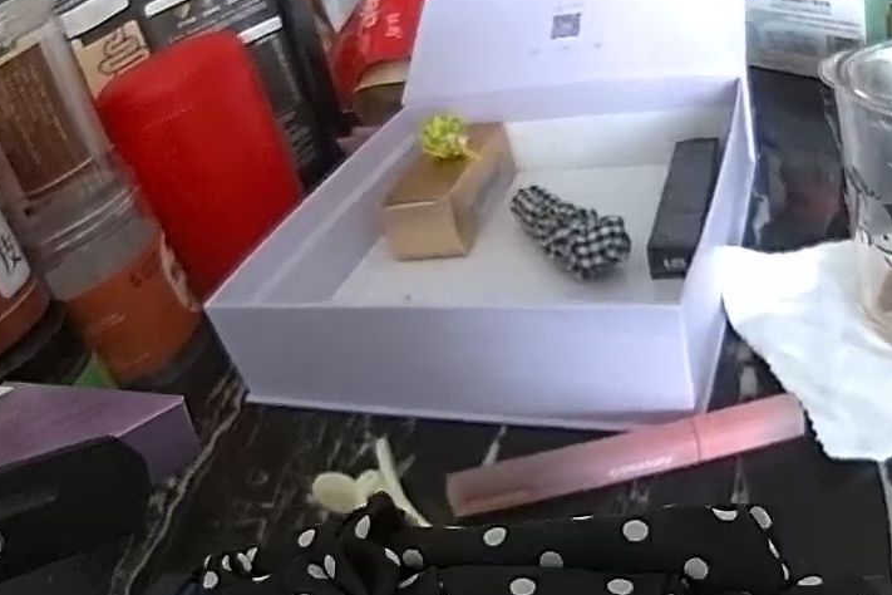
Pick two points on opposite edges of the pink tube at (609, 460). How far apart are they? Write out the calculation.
Physical size ≈ 13.4 cm
Edge pixels: (447, 500), (802, 413)
Size in the image = √((802 − 447)² + (500 − 413)²) = 366 px
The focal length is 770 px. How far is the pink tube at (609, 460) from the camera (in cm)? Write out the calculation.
Depth = focal length × physical size / size in the image = 770 × 13.4 / 366 = 28.2 cm
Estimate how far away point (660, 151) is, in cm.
44.9
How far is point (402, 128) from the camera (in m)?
0.483
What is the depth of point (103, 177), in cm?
36.1
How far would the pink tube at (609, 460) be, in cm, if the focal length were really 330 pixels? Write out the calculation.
Depth = focal length × physical size / size in the image = 330 × 13.4 / 366 = 12.1 cm
